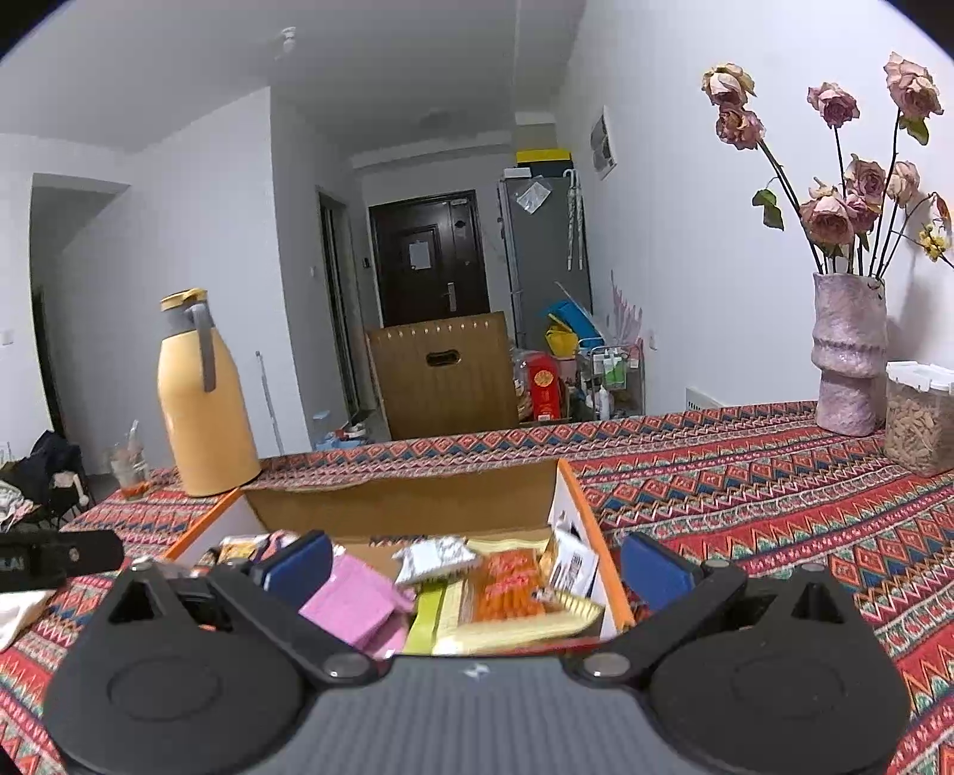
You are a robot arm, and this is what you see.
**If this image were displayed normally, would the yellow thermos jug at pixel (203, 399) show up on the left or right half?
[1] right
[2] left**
[2] left

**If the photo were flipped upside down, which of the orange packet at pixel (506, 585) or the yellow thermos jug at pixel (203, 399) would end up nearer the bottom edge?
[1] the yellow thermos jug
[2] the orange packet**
[1] the yellow thermos jug

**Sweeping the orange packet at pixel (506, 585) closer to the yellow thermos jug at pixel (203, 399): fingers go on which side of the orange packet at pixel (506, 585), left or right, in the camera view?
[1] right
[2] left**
[1] right

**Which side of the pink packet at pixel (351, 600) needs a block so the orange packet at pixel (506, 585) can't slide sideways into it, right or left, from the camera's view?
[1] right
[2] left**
[1] right

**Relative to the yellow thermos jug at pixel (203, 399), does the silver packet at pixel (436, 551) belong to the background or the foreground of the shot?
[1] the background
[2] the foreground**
[2] the foreground

